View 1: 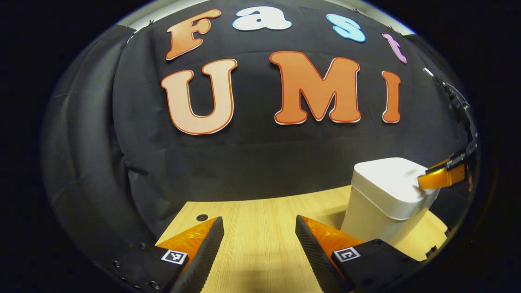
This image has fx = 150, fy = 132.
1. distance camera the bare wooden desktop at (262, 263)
about 0.319 metres
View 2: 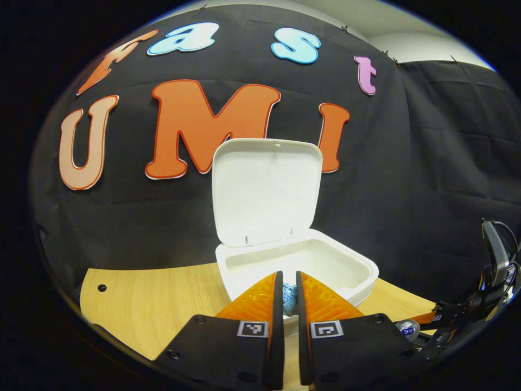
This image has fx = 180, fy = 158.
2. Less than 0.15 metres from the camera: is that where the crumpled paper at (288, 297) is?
yes
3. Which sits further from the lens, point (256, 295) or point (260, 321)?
point (256, 295)
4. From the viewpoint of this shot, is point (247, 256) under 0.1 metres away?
no
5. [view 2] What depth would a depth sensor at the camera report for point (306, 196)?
about 0.305 metres
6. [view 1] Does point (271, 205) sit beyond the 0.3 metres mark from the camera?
yes
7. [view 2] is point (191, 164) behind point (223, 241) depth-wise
yes
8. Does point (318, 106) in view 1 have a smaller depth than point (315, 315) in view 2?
no
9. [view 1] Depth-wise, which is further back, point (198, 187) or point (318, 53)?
point (198, 187)
